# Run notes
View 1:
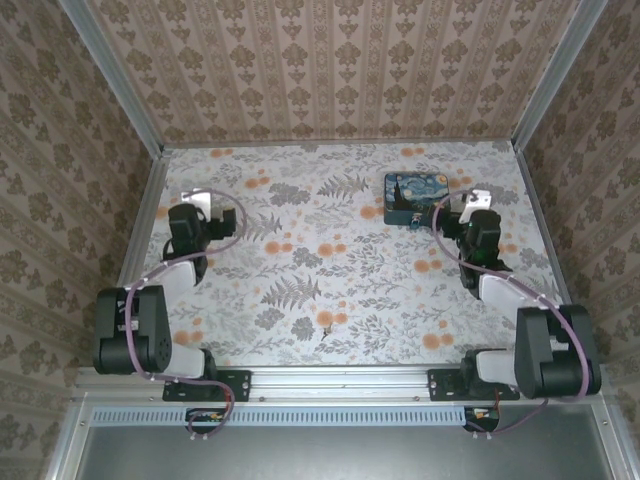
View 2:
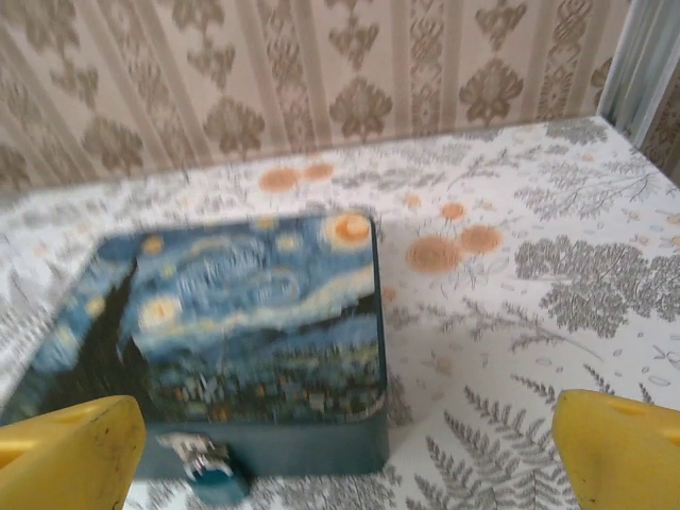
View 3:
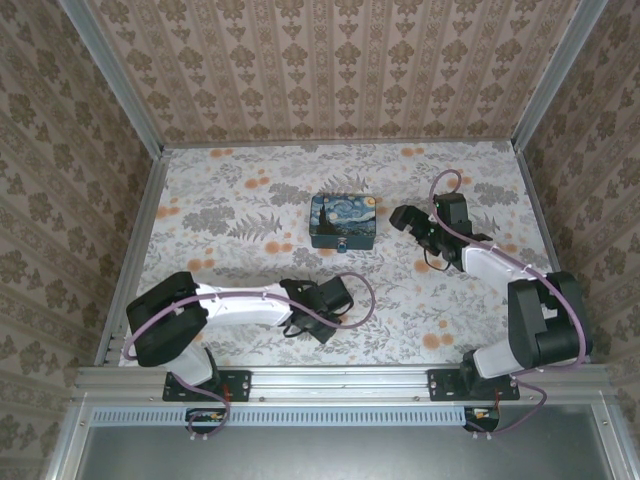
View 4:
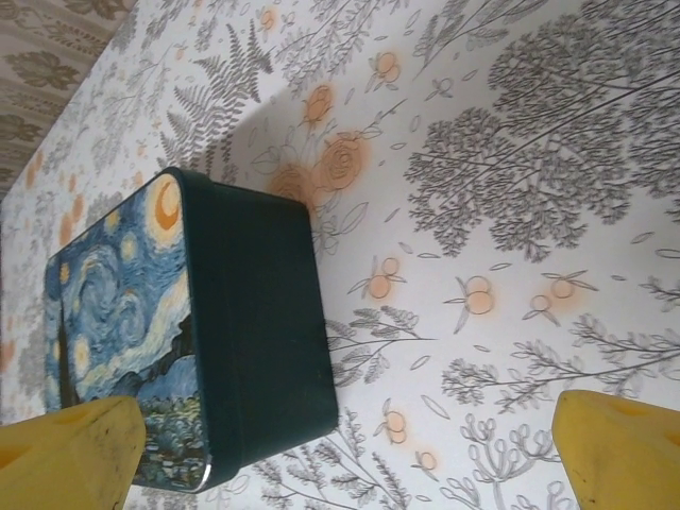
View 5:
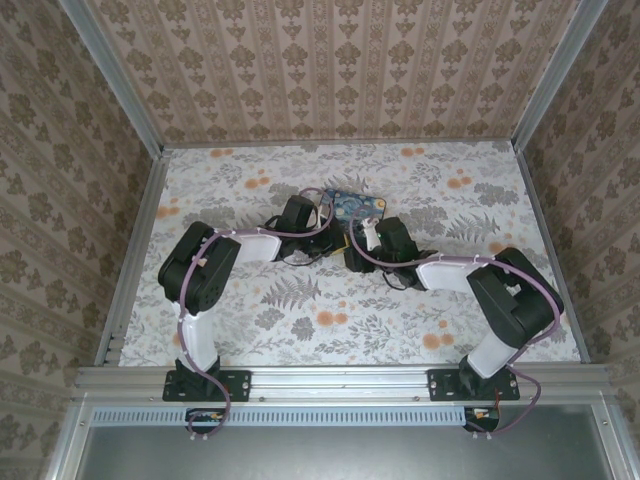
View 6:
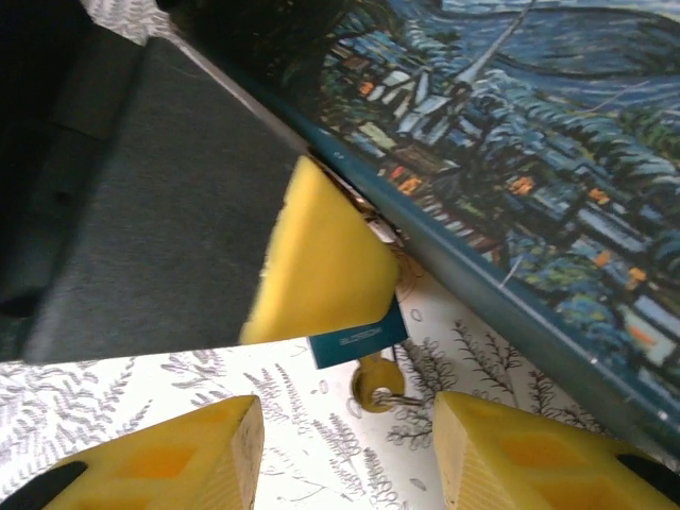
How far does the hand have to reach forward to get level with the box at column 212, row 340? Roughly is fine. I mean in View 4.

6 centimeters

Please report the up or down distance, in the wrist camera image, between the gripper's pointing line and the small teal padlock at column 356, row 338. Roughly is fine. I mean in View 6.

1 centimeter up

